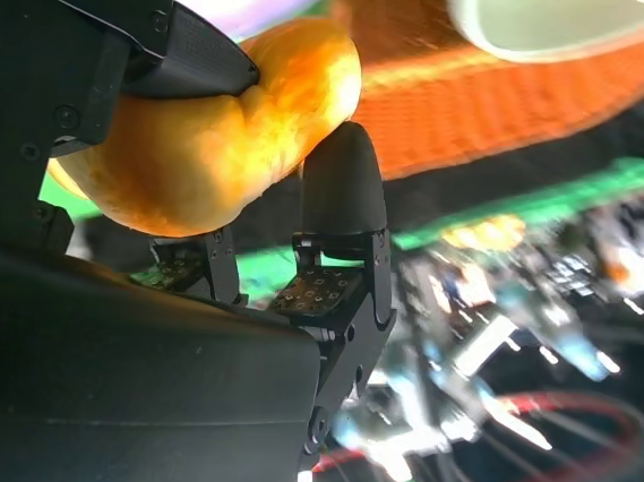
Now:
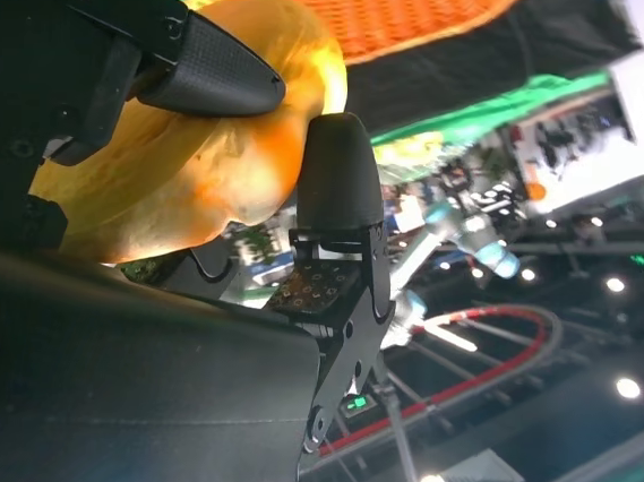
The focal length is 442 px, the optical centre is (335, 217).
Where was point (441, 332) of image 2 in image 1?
[512, 423]
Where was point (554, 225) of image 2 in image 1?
[641, 312]
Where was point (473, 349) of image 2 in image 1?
[548, 447]
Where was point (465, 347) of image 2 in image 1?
[539, 444]
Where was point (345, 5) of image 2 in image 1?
[442, 109]
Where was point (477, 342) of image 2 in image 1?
[551, 438]
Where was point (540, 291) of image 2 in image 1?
[627, 387]
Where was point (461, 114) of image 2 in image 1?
[544, 201]
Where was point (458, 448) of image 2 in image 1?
out of view
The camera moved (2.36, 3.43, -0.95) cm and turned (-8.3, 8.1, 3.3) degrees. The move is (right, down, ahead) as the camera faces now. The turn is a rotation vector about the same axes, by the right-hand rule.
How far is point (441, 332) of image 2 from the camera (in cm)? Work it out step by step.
Match in image 1: (512, 423)
Lens distortion: small
With the camera's turn undone = (512, 423) rotated by (8.3, -8.1, -3.3) degrees = (444, 335)
Disparity in x = 444 − 441 = 3 px, too small to triangulate
Depth by eye ≈ 499.8 cm
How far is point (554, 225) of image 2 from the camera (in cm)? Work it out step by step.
Match in image 1: (641, 312)
Lens distortion: small
With the camera's turn undone = (641, 312) rotated by (8.3, -8.1, -3.3) degrees = (555, 227)
Disparity in y = 227 − 225 = 2 px, too small to triangulate
Depth by eye ≈ 499.0 cm
